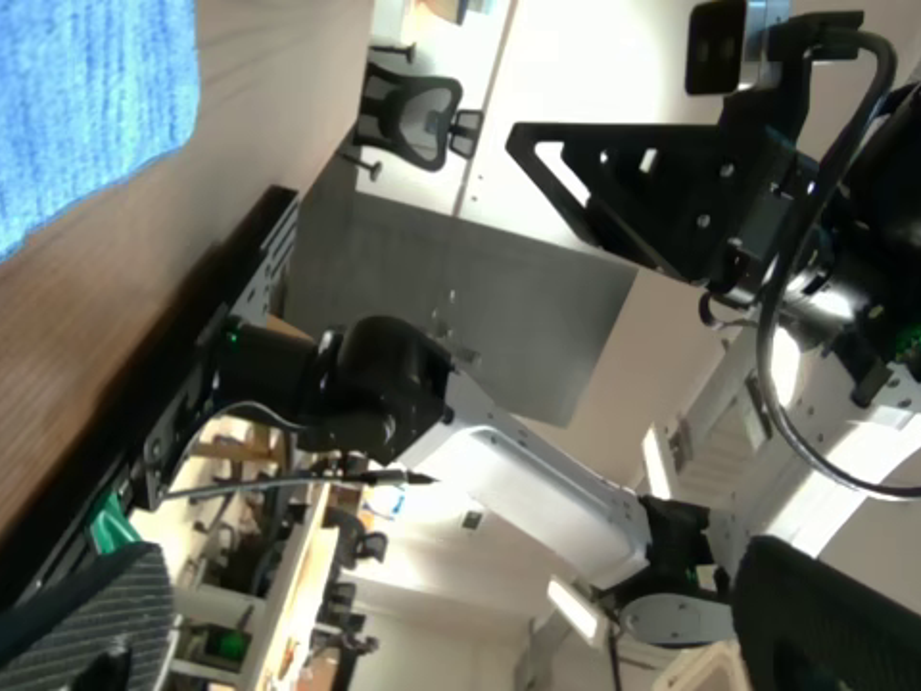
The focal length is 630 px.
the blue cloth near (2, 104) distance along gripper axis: 13.6 centimeters
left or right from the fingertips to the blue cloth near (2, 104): left
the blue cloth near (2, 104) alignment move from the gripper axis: left: 13.7 centimeters and up: 5.5 centimeters
